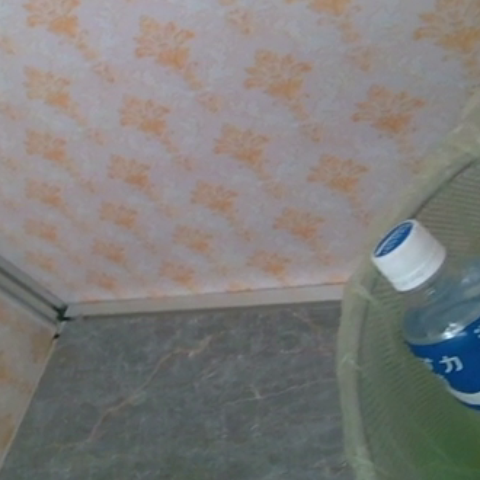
Would the blue-labelled bottle at pixel 476,325 come within reach after the fingertips travel 400 mm straight toward it?
=> yes
If the goal is clearance from the white cap at pixel 408,255, is the correct sideways move for the gripper right or left?
=> left
